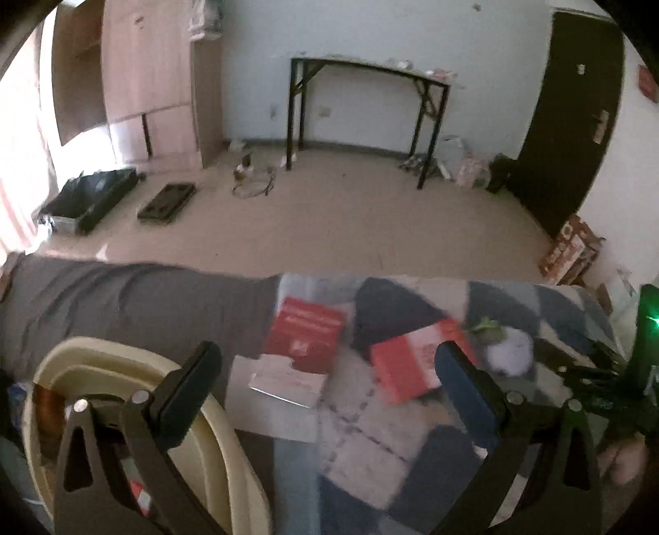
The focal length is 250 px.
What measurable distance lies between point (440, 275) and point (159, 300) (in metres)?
0.867

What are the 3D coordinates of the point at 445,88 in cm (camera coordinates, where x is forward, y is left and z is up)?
(83.6, -56.2, 85.2)

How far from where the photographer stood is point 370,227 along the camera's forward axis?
0.983 meters

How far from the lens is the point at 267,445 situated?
0.142m

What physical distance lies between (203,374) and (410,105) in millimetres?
1659

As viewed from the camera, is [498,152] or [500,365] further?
[498,152]

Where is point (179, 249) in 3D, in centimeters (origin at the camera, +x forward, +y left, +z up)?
(79.7, 51.2, 8.6)

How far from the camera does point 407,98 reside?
47.03 inches

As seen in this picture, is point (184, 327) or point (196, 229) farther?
point (196, 229)

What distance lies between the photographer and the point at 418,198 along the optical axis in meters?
1.189

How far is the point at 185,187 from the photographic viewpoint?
3.293ft

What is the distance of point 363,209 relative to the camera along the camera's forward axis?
106.3 centimetres

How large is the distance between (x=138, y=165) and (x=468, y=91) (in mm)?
2056

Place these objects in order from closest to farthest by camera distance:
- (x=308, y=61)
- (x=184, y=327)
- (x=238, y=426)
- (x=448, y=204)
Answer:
(x=238, y=426)
(x=184, y=327)
(x=308, y=61)
(x=448, y=204)

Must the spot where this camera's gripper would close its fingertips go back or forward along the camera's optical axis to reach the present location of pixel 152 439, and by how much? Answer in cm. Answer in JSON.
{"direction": "back", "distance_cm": 8.4}

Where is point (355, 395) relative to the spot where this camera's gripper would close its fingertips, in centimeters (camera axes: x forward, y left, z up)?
(3.9, -2.3, -5.4)

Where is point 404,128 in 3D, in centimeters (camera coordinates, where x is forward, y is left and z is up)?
(134.5, -50.6, 90.8)

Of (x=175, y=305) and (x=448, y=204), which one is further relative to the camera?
(x=448, y=204)

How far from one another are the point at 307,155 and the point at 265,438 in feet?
4.878

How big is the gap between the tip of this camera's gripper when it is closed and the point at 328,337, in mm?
47

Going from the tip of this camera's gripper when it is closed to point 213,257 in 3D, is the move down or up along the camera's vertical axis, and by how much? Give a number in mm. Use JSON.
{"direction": "up", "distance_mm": 89}

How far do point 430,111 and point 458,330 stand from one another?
1.436m

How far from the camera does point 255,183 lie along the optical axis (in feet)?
3.690

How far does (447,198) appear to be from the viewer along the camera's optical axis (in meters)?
1.237

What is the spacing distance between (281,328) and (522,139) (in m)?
2.068

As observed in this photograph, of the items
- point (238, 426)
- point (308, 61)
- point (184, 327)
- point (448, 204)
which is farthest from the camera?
point (448, 204)

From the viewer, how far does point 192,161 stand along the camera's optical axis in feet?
3.818
